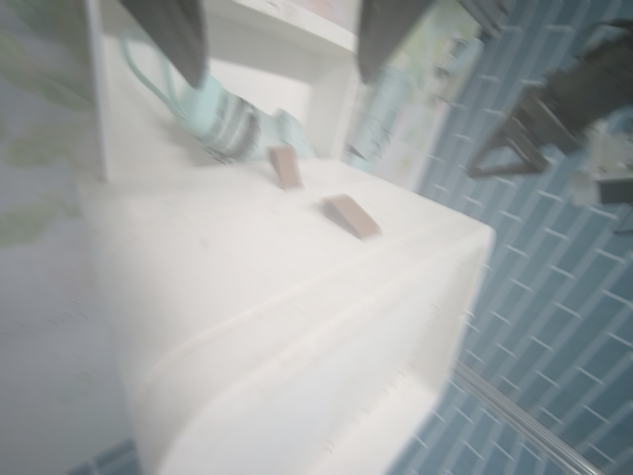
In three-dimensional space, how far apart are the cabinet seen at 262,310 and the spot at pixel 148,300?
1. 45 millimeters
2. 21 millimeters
1

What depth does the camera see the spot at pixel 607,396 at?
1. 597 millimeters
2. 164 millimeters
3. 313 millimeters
1

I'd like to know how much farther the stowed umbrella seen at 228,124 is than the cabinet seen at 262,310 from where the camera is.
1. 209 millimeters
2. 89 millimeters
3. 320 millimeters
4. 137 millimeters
4

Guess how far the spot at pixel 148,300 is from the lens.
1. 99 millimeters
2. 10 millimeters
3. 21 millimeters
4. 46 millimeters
1

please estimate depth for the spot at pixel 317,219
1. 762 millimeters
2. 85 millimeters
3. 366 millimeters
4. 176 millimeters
4

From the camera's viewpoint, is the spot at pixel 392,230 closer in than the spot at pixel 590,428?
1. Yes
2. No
1

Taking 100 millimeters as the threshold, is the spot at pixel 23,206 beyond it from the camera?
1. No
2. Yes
2

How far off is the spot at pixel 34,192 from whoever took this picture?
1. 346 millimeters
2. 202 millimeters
2

